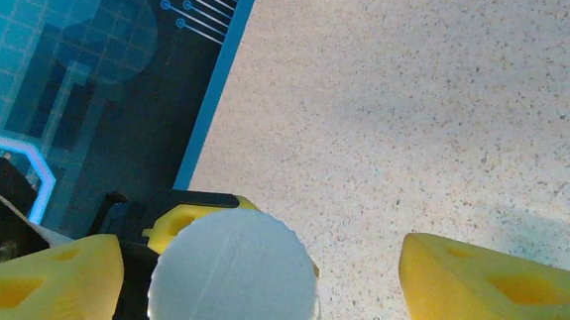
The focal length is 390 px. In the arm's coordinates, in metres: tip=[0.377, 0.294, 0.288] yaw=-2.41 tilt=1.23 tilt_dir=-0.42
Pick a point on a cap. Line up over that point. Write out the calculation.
Cap: pixel (233, 279)
Going straight down, the gripper lands at: (264, 255)
Error right in the picture: about -0.006 m
Error up in the picture: about -0.005 m
Picture right, in the arm's axes = (cos(yaw), sin(yaw)) = (cos(-2.41), sin(-2.41)) = (-0.744, -0.668)
Picture up, in the arm's axes = (-sin(yaw), cos(yaw)) = (0.668, -0.744)
Move = error right * picture right + error up * picture up = -0.006 * (-0.744, -0.668) + (-0.005) * (0.668, -0.744) = (0.001, 0.008) m
New position = tip + move = (0.377, 0.294) + (0.001, 0.008) = (0.378, 0.302) m
Distance to move = sqrt(0.001^2 + 0.008^2) = 0.008 m
Lined up to begin with (within 0.02 m)? 0.008 < 0.02, so yes
